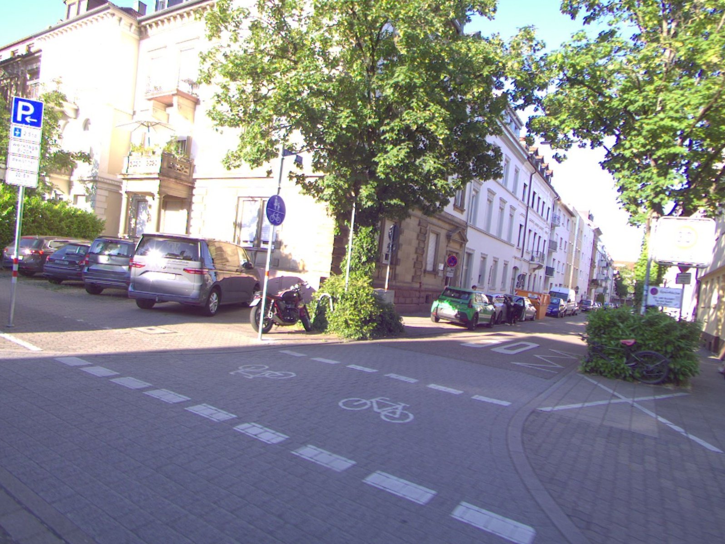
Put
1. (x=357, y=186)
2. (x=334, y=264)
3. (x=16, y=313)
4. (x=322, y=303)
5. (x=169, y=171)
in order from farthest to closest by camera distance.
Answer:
1. (x=169, y=171)
2. (x=334, y=264)
3. (x=357, y=186)
4. (x=322, y=303)
5. (x=16, y=313)

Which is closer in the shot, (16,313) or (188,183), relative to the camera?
(16,313)

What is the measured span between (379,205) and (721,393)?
824 cm

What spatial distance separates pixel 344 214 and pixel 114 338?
6497mm

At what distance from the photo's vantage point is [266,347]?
821 cm

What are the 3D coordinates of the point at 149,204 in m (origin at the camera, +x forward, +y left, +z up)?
(23.69, 11.11, 3.40)

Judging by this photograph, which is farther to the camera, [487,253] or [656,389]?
[487,253]

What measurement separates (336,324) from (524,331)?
11.9 meters

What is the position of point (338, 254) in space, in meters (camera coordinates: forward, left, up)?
(15.52, 0.81, 0.57)

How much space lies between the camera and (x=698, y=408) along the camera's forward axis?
22.5ft

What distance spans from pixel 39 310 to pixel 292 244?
8.15 m

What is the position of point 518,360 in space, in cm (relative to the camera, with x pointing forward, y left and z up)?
(1040, -366, -200)

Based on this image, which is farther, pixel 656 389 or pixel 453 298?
pixel 453 298

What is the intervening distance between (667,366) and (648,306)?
169 centimetres

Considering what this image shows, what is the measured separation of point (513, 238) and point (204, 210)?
24901 mm

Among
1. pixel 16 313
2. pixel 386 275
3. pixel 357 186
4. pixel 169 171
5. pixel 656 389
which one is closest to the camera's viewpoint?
pixel 656 389

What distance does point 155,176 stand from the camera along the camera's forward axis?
2029 cm

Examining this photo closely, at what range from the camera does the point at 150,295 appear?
1037 centimetres

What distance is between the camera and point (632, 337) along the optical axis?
8.94m

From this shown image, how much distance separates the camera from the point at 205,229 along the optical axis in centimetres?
1890

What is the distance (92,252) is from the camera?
12.6 m

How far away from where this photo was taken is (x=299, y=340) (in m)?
9.46

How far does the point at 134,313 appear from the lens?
10.4 meters
